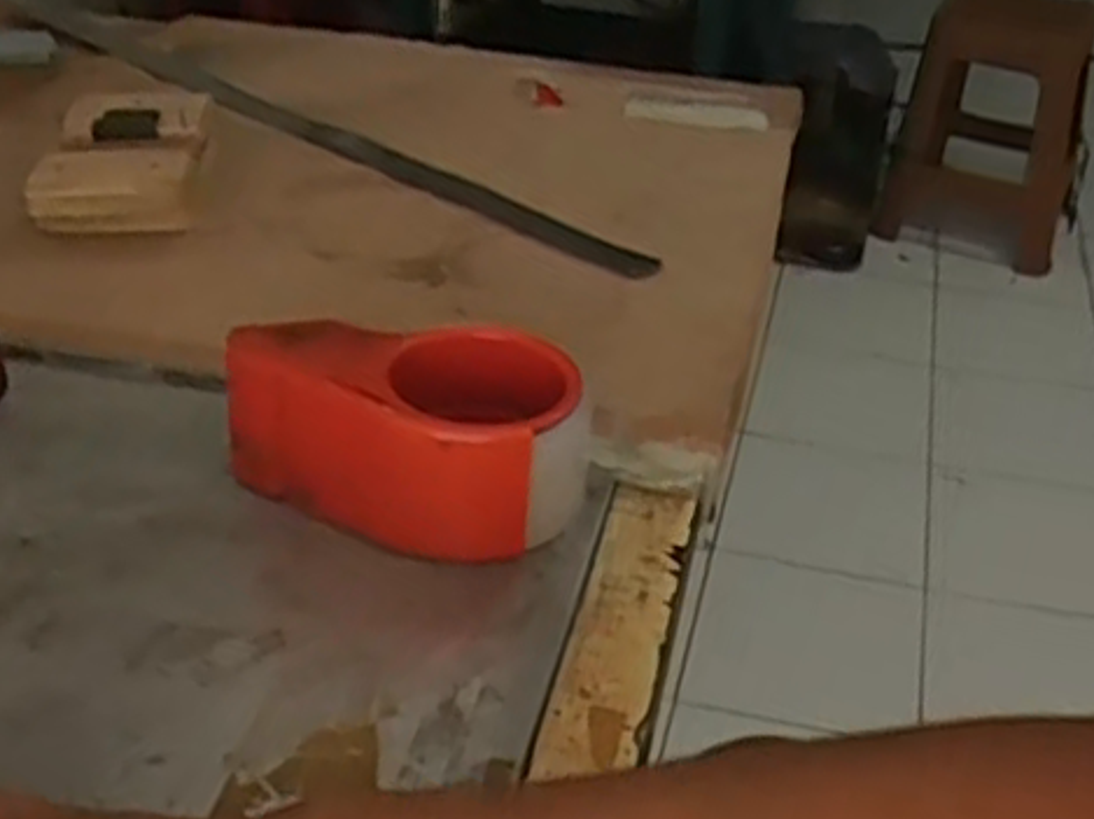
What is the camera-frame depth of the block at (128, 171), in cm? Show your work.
Edges: (31, 168), (196, 166)
Physical span across the view ≈ 9.2 cm
Span in pixels = √((196 - 31)² + (168 - 166)²) = 165 px
Focal length ≈ 1310 px
Distance = focal length · physical span / span in pixels = 1310 · 9.2 / 165 = 73.0 cm
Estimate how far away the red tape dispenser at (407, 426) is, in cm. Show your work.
Edges: (228, 436), (588, 449)
Physical span across the view ≈ 14.2 cm
Span in pixels = √((588 - 228)² + (449 - 436)²) = 360 px
Distance = focal length · physical span / span in pixels = 1310 · 14.2 / 360 = 51.7 cm
